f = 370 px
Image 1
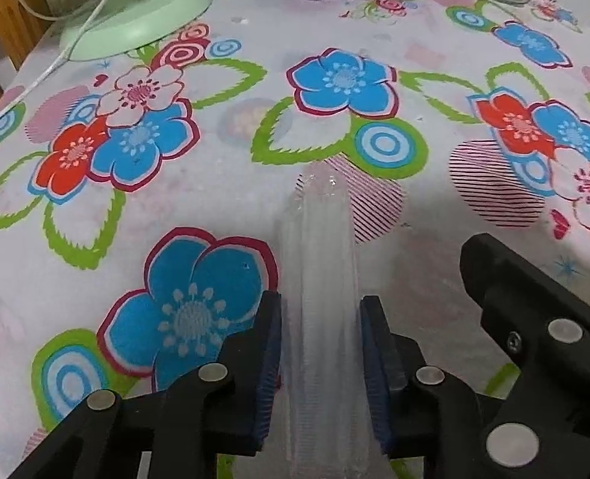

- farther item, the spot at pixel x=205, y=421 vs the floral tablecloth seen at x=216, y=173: The floral tablecloth seen at x=216, y=173.
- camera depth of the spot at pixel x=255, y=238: 17.4 cm.
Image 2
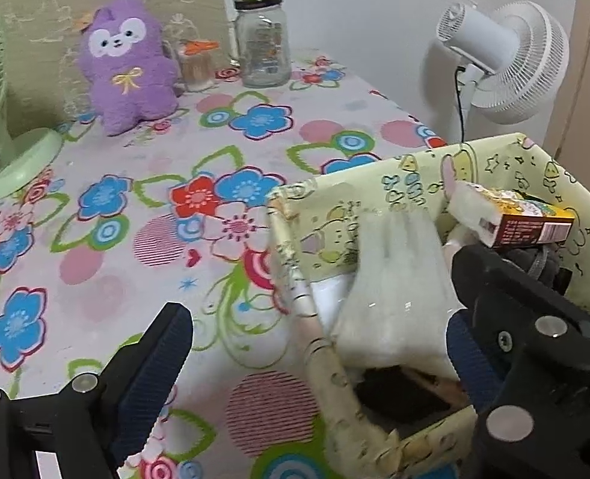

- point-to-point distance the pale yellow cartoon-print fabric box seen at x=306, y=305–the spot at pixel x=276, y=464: 11.7 cm.
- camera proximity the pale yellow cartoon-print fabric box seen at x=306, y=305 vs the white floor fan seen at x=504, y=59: The pale yellow cartoon-print fabric box.
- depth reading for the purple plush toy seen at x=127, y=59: 44.6 cm.
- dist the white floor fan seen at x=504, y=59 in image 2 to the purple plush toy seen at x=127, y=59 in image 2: 68.9 cm.
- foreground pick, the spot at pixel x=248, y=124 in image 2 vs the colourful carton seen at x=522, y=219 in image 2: The colourful carton seen at x=522, y=219 in image 2.
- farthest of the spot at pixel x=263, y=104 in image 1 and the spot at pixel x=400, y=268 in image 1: The spot at pixel x=263, y=104 in image 1.
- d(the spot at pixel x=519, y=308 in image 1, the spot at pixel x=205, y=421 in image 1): 6.9 cm.
